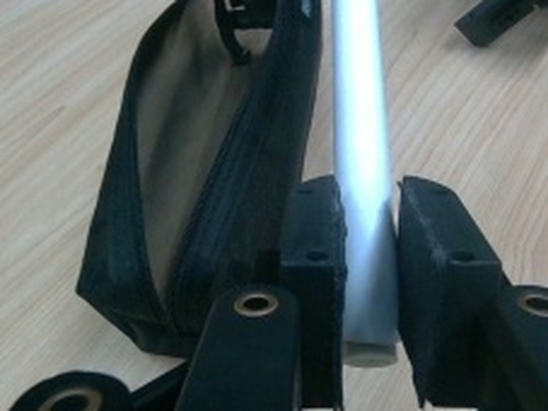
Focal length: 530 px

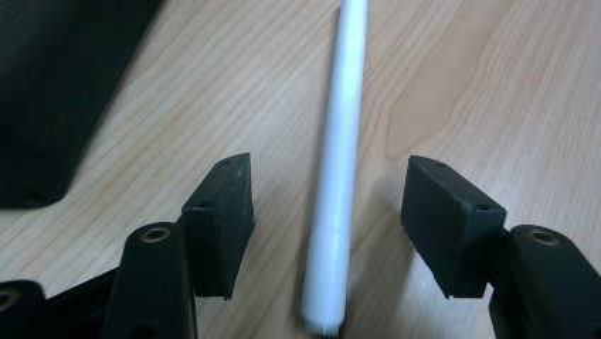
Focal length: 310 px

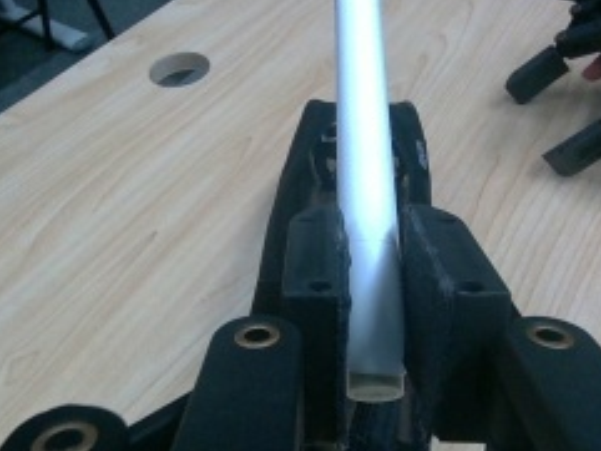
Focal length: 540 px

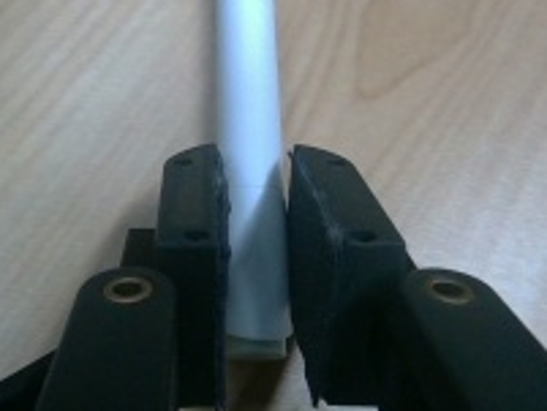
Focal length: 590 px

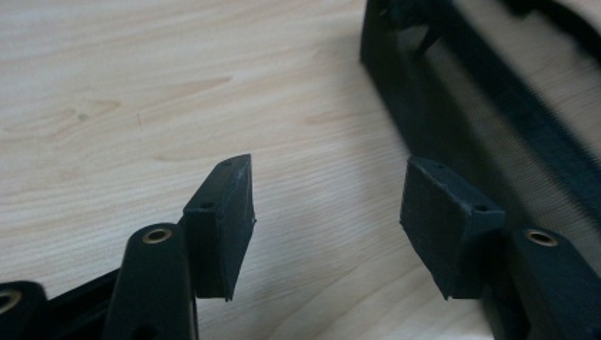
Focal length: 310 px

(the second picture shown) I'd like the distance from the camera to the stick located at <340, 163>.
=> The stick located at <340, 163> sits 10.6 cm from the camera.
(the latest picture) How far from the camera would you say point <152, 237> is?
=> Along the camera's viewing axis, point <152, 237> is 7.0 cm out.
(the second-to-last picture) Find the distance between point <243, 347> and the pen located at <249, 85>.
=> The real-world distance between point <243, 347> and the pen located at <249, 85> is approximately 4.4 cm.
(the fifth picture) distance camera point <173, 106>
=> Seen from the camera, point <173, 106> lies at a depth of 19.4 cm.
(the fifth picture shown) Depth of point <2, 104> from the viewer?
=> The depth of point <2, 104> is 18.6 cm.
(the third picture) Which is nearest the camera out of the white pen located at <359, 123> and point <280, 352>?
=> Checking the white pen located at <359, 123> against point <280, 352>, the one with less depth is point <280, 352>.
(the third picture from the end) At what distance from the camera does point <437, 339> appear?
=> From where the picture was taken, point <437, 339> is about 7.8 cm away.
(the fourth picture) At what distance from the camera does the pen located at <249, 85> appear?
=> Along the camera's viewing axis, the pen located at <249, 85> is 10.3 cm out.
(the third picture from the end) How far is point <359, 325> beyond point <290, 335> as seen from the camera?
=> The front-to-back separation from point <290, 335> back to point <359, 325> is 2.0 cm.
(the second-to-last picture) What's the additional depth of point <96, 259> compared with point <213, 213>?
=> Compared with point <213, 213>, point <96, 259> is farther from the lens by 2.7 cm.
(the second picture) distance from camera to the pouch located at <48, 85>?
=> The pouch located at <48, 85> is at a depth of 9.3 cm.
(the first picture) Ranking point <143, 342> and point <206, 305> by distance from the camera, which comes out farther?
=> Looking at point <143, 342> and point <206, 305>, the one further back is point <143, 342>.
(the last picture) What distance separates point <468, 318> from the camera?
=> In camera coordinates, point <468, 318> has a depth of 14.0 cm.
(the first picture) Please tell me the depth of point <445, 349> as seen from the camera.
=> The range from the camera to point <445, 349> is 7.7 cm.
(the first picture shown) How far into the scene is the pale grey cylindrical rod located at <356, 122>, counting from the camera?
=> The camera is separated from the pale grey cylindrical rod located at <356, 122> by 11.7 cm.
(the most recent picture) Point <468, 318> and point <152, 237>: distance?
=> Going straight from point <468, 318> to point <152, 237> covers 14.2 cm.
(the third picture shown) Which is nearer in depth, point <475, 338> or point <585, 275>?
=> Looking at point <475, 338> and point <585, 275>, the camera sits closer to point <475, 338>.
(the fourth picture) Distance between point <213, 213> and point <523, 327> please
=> From point <213, 213> to point <523, 327> it is 3.9 cm.
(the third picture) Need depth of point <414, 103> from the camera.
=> From the lens, point <414, 103> is about 39.6 cm away.
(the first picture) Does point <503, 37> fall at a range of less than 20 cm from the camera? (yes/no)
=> No
